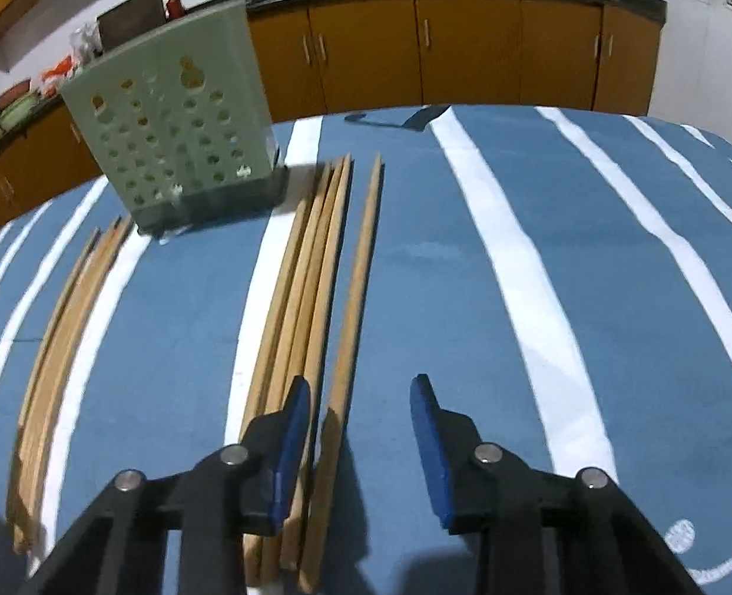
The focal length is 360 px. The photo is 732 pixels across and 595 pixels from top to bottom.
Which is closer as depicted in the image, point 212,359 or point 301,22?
point 212,359

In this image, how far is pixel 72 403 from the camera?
0.154 m

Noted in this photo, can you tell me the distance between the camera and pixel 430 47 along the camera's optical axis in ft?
3.584

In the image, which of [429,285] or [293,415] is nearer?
[293,415]

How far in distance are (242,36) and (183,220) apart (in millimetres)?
141

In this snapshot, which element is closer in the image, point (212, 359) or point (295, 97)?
point (212, 359)

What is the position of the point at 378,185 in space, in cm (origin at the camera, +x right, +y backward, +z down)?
(0.9, -24.6, -7.8)

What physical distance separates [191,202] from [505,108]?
0.321m

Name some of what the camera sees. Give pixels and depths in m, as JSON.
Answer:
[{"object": "holder", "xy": [181, 120], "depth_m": 0.185}]

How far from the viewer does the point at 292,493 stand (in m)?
0.079

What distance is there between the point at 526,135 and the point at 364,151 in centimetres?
15.1

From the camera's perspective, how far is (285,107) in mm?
1255

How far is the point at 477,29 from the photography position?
40.22 inches

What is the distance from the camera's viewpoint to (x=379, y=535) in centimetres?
10.8

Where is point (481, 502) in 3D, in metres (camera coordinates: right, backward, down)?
(0.024, -0.064, 0.042)

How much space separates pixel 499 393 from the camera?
13.9 cm

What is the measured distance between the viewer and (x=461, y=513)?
0.061m

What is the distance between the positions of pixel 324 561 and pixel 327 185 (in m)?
0.225
